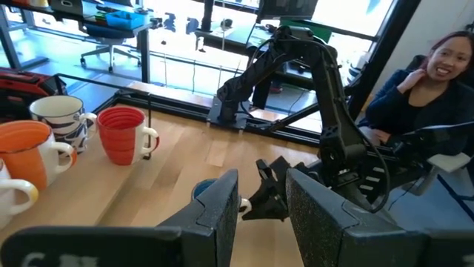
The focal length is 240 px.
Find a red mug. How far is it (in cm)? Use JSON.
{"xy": [124, 130], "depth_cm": 45.1}
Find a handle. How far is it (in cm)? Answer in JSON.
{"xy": [61, 147], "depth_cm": 40.3}
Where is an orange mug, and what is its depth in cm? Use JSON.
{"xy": [30, 147], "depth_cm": 36.2}
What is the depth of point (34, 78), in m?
1.612
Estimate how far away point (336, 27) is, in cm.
319.1
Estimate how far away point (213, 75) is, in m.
2.988
